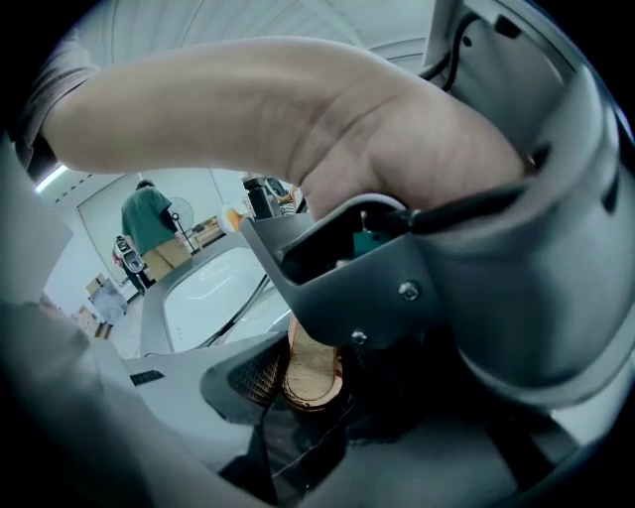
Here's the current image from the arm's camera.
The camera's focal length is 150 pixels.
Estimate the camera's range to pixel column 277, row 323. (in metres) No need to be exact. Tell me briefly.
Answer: I'd estimate 0.2 m.
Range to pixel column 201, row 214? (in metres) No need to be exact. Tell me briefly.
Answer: Somewhere near 3.3 m.
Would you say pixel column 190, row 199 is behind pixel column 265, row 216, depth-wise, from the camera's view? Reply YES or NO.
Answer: YES.
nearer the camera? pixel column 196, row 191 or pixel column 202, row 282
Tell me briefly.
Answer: Pixel column 202, row 282, I think.
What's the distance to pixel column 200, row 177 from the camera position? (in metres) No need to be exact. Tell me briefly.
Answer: Approximately 3.1 m.
